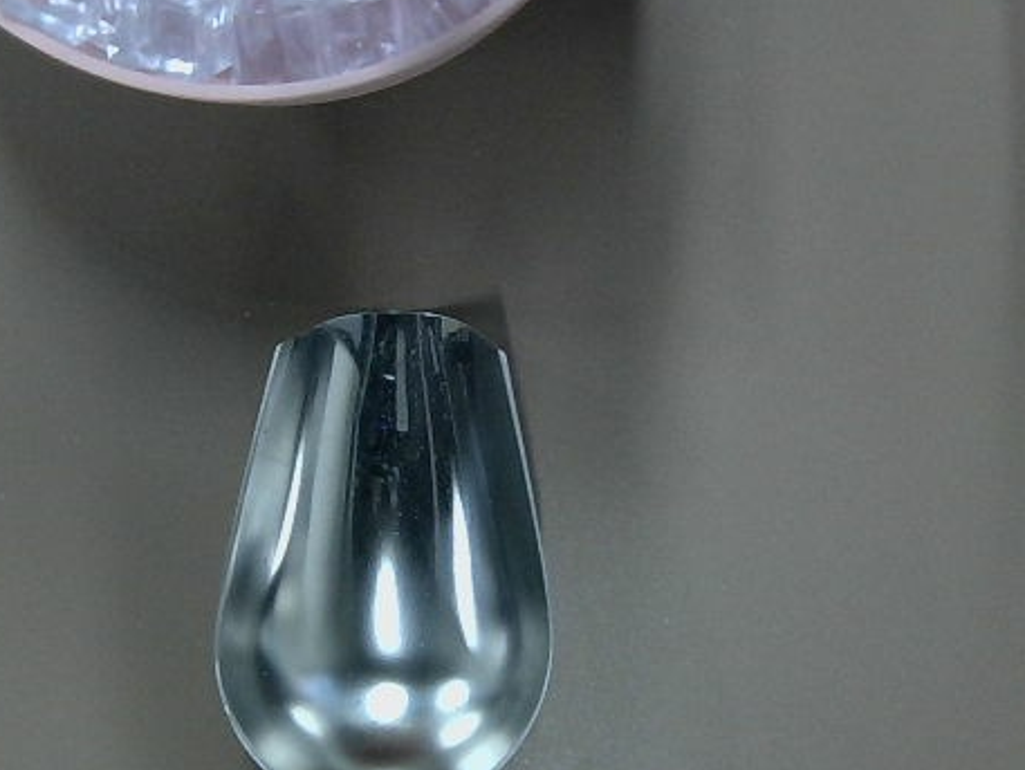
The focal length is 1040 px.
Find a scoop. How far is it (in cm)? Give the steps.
Location: (384, 622)
Opposite edges: (216, 640), (550, 640)
Size in pixels = 550 - 216 = 334 px
Real size ≈ 9.7 cm
Distance from the camera = focal length × real size / size in pixels = 1040 × 9.7 / 334 = 30.2 cm
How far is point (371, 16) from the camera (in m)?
0.255
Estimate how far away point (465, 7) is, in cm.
25.3
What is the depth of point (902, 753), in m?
0.334
